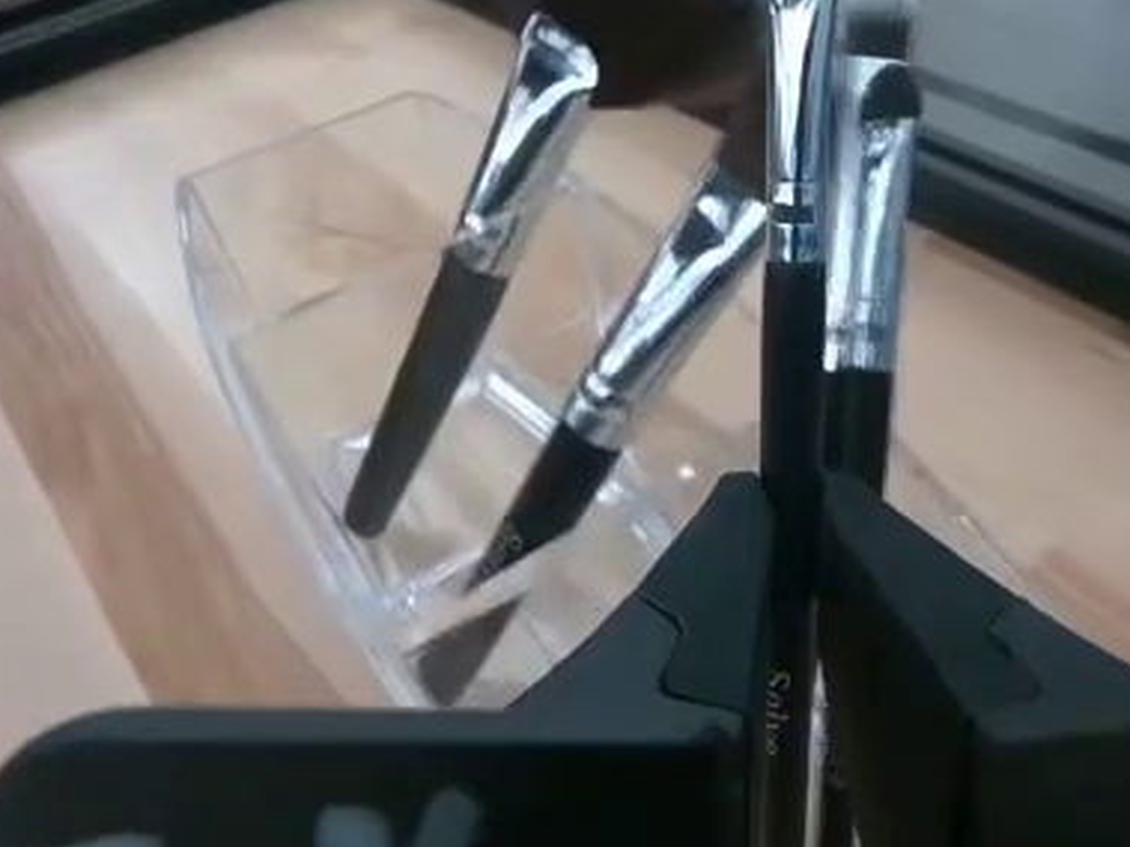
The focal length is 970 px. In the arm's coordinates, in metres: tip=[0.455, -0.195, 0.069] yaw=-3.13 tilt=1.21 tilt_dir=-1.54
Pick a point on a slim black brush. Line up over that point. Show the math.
Slim black brush: pixel (791, 189)
Spot straight below the gripper: (788, 512)
Error right in the image ≈ 0.001 m
Error up in the image ≈ 0.019 m
Image right, in the arm's axes = (cos(yaw), sin(yaw)) = (cos(-3.13), sin(-3.13)) = (-1.000, -0.012)
Image up, in the arm's axes = (-sin(yaw), cos(yaw)) = (0.012, -1.000)
Move = error right × image right + error up × image up = 0.001 × (-1.000, -0.012) + 0.019 × (0.012, -1.000) = (-0.001, -0.019) m
Target = tip + move = (0.455, -0.195) + (-0.001, -0.019) = (0.454, -0.214) m
Distance to move = √((-0.001)² + (-0.019)²) = 0.019 m
Lined up before moving (within 0.02 m)? 0.019 < 0.02, so yes
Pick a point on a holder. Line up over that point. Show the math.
Holder: pixel (278, 368)
Spot straight below the gripper: (788, 512)
Error right in the image ≈ -0.128 m
Error up in the image ≈ 0.120 m
Image right, in the arm's axes = (cos(yaw), sin(yaw)) = (cos(-3.13), sin(-3.13)) = (-1.000, -0.012)
Image up, in the arm's axes = (-sin(yaw), cos(yaw)) = (0.012, -1.000)
Move = error right × image right + error up × image up = -0.128 × (-1.000, -0.012) + 0.120 × (0.012, -1.000) = (0.129, -0.118) m
Target = tip + move = (0.455, -0.195) + (0.129, -0.118) = (0.584, -0.313) m
Distance to move = √(0.129² + (-0.118)²) = 0.175 m
Lined up before moving (within 0.02 m)? 0.175 ≥ 0.02, so no
